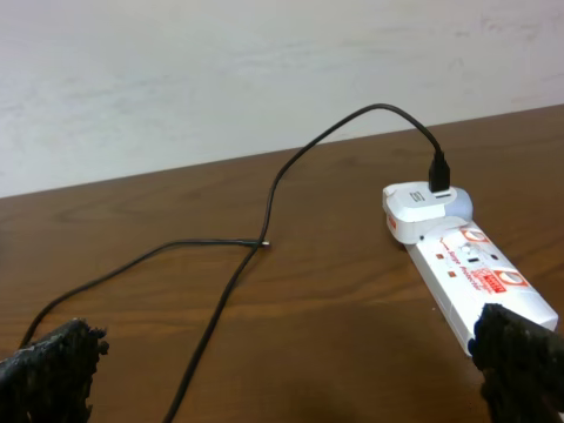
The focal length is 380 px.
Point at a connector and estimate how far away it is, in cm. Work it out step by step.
Position in the image: (438, 182)
Edge pixels: (439, 152), (439, 192)
Size in pixels = 192 - 152 = 40 px
Actual size ≈ 3.6 cm
Distance = focal length × actual size / size in pixels = 380 × 3.6 / 40 = 34.2 cm
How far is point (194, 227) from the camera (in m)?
0.464
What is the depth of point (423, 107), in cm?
57.8
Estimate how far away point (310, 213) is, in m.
0.446
